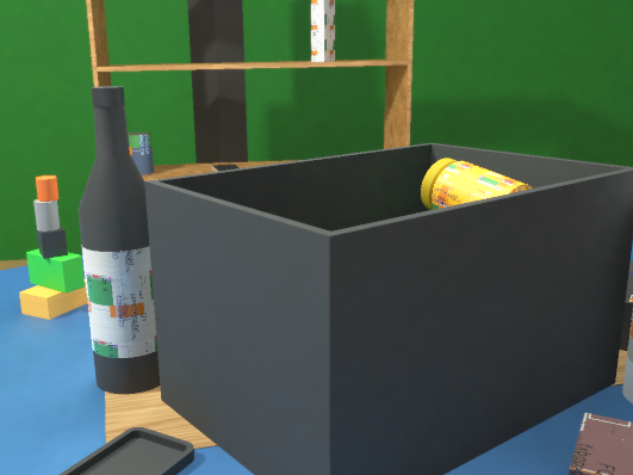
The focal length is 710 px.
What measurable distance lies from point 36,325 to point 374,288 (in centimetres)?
57.9

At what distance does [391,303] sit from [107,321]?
0.325 metres

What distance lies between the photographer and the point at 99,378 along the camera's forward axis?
28.10 inches

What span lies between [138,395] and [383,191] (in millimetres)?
353

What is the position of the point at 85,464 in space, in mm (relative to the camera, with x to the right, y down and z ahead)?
(-190, 186, 569)

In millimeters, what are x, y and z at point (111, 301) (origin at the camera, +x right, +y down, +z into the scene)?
(-200, 62, 680)

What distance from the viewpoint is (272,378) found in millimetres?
524

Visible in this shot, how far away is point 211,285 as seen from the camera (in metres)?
0.573

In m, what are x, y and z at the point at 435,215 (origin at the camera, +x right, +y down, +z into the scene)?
(0.084, -0.015, 0.502)

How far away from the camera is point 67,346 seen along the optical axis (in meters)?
0.825

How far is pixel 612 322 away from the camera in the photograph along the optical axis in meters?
0.699

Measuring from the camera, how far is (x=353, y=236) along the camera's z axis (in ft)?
1.494

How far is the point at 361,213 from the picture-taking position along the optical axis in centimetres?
80.6

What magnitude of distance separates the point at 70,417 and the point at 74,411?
0.038 ft

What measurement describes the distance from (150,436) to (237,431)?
0.289 ft

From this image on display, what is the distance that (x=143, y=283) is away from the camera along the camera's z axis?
68.7 cm

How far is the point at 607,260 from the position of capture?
0.668 m
